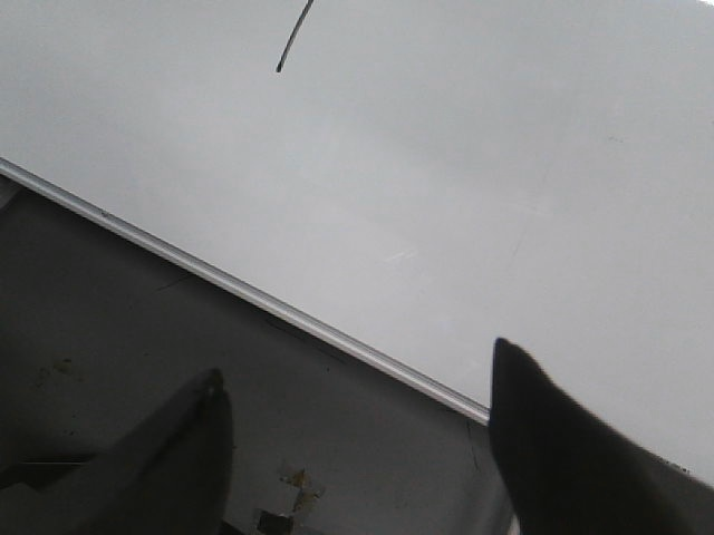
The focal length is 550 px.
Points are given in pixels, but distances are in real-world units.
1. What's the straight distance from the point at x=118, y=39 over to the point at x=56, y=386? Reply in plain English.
Roughly 36.9 in.
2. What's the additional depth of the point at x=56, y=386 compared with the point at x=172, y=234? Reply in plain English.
About 25.1 in.
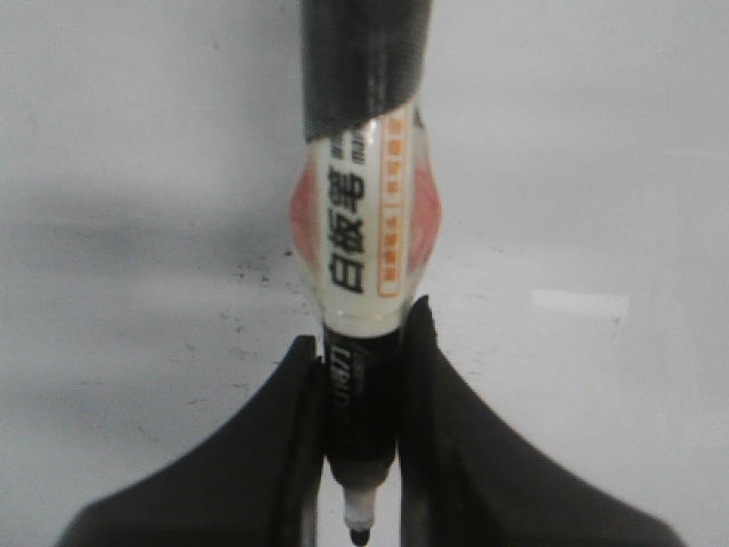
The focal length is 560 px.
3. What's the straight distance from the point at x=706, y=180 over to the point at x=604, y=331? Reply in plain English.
Roughly 2.2 in.
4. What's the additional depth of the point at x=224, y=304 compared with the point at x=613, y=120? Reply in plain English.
About 1.7 in.
